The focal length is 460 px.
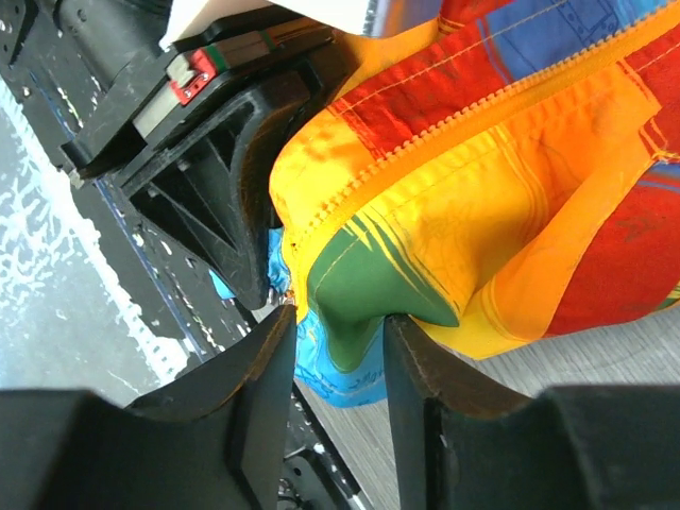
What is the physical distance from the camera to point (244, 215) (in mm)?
177

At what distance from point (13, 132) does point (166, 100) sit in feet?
1.329

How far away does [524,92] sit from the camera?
0.146 metres

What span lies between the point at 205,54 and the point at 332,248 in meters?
0.063

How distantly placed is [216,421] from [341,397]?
116 mm

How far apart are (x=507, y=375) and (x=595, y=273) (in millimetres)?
115

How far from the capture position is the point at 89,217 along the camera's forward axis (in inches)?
15.77

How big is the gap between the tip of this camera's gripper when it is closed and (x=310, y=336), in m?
0.013

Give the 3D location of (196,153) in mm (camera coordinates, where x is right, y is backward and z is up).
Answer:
(-52, -168, 37)

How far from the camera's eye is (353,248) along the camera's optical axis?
134mm

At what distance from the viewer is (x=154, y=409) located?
0.067m

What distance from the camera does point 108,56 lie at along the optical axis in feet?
0.501

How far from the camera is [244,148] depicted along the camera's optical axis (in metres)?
0.147

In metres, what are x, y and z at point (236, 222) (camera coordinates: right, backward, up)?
(-0.042, -0.189, 0.013)

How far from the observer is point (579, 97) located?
14.8 centimetres

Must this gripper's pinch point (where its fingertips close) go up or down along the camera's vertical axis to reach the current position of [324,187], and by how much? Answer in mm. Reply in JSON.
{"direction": "up", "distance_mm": 40}

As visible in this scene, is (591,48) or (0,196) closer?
(591,48)

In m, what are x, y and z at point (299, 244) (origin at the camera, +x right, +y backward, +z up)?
(-0.013, -0.144, 0.003)

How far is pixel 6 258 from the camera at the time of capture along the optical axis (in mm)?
507

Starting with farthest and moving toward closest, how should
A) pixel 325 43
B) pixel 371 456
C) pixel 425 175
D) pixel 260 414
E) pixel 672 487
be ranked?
pixel 371 456 → pixel 325 43 → pixel 425 175 → pixel 260 414 → pixel 672 487

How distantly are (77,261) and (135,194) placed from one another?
0.285 m

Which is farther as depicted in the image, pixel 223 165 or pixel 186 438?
pixel 223 165

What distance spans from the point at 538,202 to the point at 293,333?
8.6 cm

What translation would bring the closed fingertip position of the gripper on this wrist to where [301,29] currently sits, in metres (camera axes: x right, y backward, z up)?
(-0.012, -0.002, 0.094)

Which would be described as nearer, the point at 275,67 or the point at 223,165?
the point at 275,67

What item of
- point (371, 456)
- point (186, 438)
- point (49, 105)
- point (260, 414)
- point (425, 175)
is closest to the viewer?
point (186, 438)

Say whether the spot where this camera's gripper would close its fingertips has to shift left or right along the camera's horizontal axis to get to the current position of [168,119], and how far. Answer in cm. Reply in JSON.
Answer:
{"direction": "left", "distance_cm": 5.2}
